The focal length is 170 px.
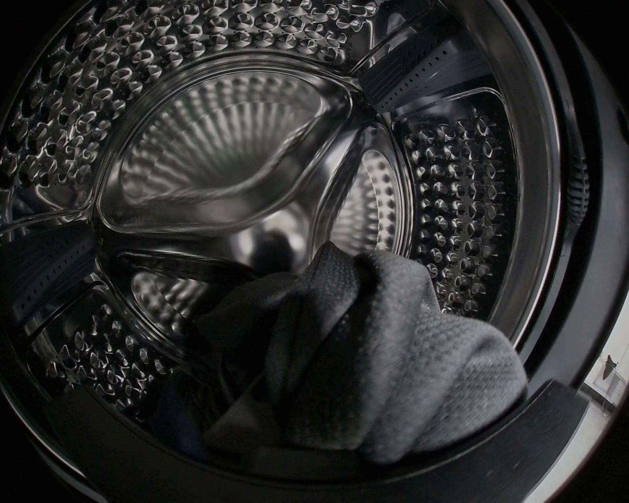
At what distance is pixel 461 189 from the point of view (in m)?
0.192

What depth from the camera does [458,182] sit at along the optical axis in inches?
7.56

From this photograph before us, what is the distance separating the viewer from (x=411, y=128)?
0.210 metres

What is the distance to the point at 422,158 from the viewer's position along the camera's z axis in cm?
22.8

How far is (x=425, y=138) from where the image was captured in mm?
203

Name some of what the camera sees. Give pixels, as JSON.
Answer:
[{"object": "garment", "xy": [392, 366]}, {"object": "steel drum", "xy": [216, 151]}]

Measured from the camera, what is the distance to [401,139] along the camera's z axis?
0.240m

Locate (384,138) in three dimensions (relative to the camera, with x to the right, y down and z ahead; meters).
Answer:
(0.117, -0.187, 0.237)

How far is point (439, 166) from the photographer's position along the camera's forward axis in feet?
0.687

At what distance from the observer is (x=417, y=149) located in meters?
0.227
